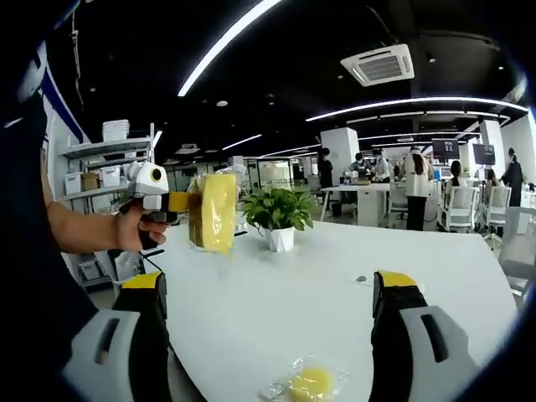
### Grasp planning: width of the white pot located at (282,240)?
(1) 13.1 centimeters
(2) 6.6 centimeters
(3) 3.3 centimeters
(1) 13.1 centimeters

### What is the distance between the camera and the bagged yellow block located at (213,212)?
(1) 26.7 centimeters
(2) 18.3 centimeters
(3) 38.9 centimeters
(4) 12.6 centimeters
(2) 18.3 centimeters

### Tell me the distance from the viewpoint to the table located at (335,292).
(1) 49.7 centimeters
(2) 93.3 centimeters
(1) 49.7 centimeters

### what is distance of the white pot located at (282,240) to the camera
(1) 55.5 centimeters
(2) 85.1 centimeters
(2) 85.1 centimeters

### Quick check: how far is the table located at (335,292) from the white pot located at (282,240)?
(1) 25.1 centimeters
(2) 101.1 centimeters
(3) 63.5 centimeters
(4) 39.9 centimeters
(4) 39.9 centimeters

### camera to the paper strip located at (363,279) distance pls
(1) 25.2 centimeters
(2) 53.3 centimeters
(2) 53.3 centimeters

